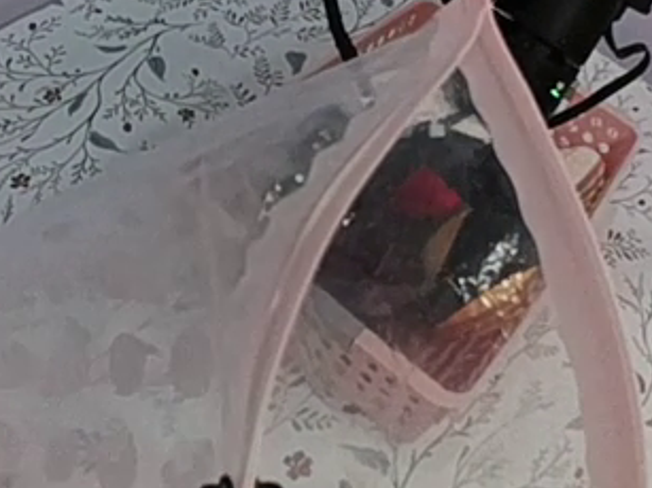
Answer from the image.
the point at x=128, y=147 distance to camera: 50.7 cm
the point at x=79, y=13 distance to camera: 58.7 cm
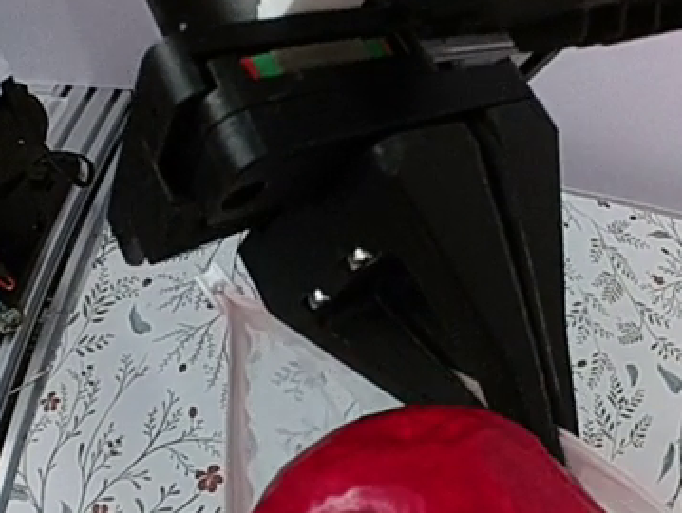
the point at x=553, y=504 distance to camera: 7.9 cm
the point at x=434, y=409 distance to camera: 9.3 cm
